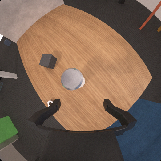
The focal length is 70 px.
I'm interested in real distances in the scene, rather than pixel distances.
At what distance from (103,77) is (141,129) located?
456 mm

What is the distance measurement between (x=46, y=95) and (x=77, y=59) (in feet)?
0.710

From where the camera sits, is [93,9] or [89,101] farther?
[93,9]

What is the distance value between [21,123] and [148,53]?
3011mm

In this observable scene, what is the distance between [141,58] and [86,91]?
1226 mm

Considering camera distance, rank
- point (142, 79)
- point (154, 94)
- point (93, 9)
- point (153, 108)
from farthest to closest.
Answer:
point (93, 9), point (154, 94), point (153, 108), point (142, 79)

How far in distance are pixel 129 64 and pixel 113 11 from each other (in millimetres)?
1731

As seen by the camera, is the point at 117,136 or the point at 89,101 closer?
the point at 89,101

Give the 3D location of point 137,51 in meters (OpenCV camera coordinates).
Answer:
(0.956, -0.489, 0.842)

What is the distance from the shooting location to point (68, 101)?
0.290m

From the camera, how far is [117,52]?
27.9cm

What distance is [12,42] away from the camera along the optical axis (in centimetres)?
119.2

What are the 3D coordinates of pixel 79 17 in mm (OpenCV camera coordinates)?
(-5, -388, 312)

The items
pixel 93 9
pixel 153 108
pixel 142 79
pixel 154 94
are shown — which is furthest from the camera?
pixel 93 9

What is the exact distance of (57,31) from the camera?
0.319 metres

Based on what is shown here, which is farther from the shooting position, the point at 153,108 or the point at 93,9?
the point at 93,9

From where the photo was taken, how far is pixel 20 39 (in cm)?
36.1

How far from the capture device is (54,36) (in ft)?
1.043

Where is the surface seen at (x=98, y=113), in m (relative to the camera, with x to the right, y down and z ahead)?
(0.080, 0.142, 0.274)

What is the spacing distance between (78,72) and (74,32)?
28.1 centimetres

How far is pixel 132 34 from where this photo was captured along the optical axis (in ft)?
2.826

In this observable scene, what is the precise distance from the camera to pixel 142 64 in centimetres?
26.1

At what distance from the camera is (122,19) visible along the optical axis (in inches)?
35.21
